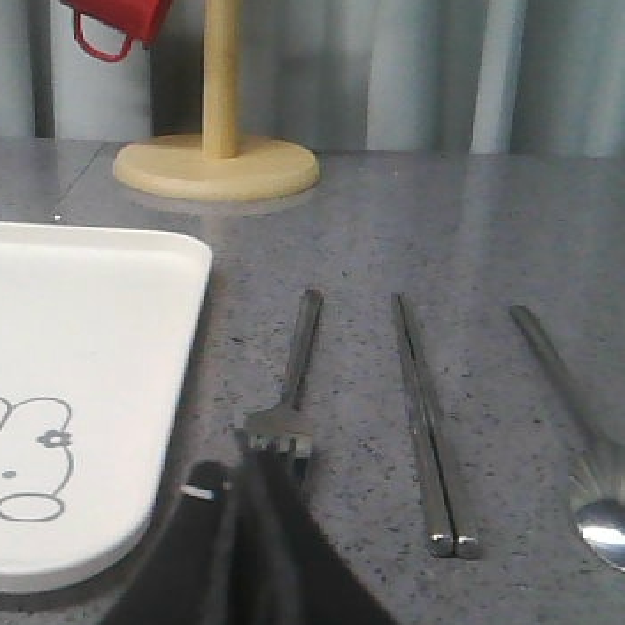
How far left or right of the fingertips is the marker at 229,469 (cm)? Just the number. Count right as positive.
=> can't see any marker
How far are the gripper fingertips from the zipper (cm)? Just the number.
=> no zipper in view
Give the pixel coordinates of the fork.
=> 289,379
